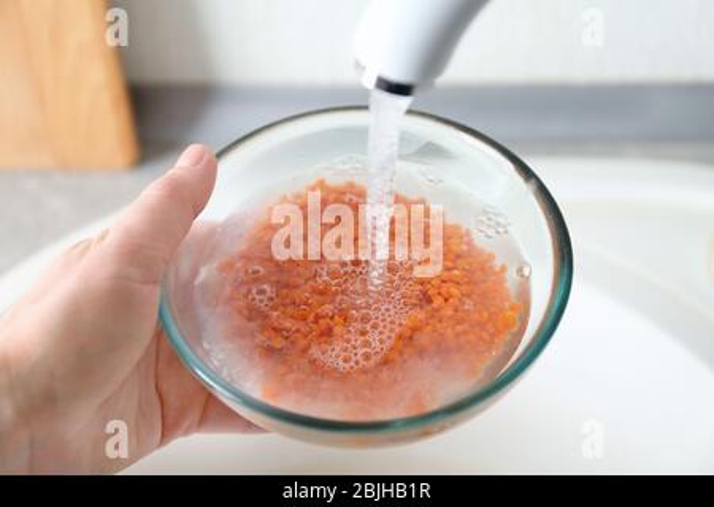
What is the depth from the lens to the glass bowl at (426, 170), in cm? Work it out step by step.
Edge pixels: (164, 283), (572, 283)
True size parallel to the image plane ≈ 26.4 cm
Size in the image = 572 - 164 = 408 px
Focal length ≈ 890 px
Depth = focal length * true size / size in the image = 890 * 26.4 / 408 = 57.6 cm
